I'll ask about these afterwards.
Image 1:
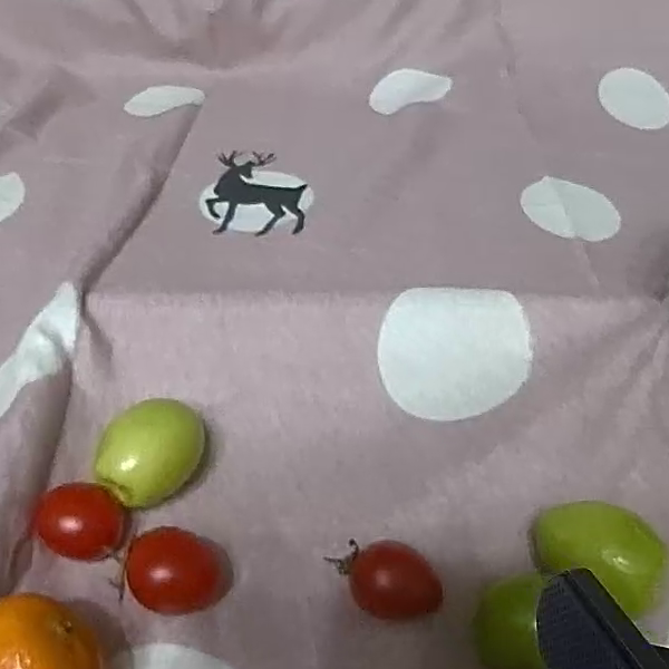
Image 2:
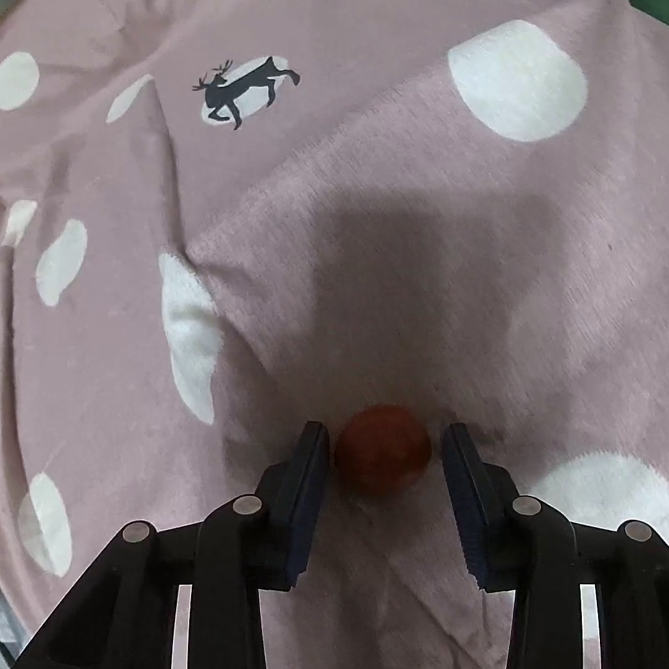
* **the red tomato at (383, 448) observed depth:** 109mm.
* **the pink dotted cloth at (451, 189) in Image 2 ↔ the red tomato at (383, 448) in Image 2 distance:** 99mm.
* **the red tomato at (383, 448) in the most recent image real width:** 30mm.
